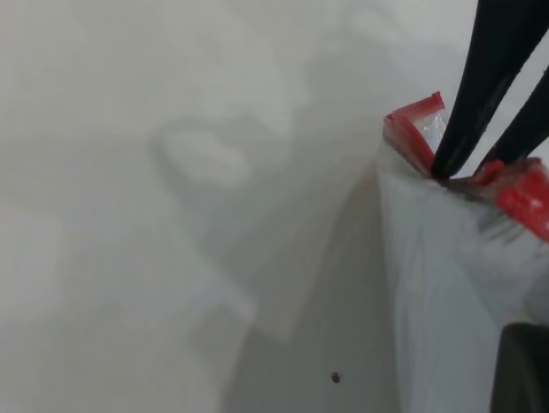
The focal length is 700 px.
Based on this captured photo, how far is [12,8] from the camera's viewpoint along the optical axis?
33.6cm

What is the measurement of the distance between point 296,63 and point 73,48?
0.116 metres

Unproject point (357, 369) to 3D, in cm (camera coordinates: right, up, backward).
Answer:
(3.6, -7.1, -30.2)

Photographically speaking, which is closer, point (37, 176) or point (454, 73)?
point (37, 176)

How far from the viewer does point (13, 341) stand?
0.261 meters

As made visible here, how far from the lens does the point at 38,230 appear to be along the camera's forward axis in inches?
11.23

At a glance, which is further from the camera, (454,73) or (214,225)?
(454,73)

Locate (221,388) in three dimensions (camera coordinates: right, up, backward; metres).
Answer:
(-0.021, -0.072, -0.277)

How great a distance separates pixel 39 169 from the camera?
0.981 feet

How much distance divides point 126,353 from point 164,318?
0.068ft

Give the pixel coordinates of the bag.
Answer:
[420, 127]

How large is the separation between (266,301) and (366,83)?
153 mm

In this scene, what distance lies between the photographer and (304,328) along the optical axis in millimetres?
303

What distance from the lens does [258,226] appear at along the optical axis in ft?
1.054

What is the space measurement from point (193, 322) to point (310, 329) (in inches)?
2.03

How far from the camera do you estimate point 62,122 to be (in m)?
0.314

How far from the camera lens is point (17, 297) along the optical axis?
10.60 inches
